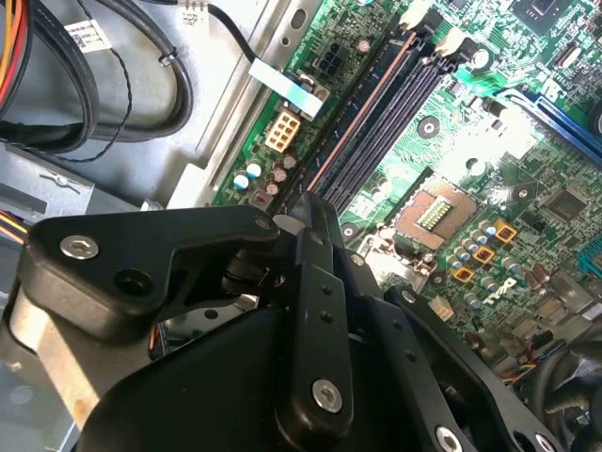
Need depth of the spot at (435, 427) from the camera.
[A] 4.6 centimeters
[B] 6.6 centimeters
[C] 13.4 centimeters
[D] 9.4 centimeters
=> [B] 6.6 centimeters
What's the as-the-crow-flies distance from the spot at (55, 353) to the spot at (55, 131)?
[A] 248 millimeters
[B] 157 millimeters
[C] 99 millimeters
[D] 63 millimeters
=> [B] 157 millimeters
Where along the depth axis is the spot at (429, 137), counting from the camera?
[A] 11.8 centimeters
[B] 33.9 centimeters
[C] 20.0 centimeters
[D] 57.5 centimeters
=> [C] 20.0 centimeters
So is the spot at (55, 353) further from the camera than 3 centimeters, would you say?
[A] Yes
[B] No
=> [A] Yes
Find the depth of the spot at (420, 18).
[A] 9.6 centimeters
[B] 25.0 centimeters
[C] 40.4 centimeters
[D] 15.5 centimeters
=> [D] 15.5 centimeters
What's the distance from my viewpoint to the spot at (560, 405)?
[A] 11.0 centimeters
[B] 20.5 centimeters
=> [B] 20.5 centimeters
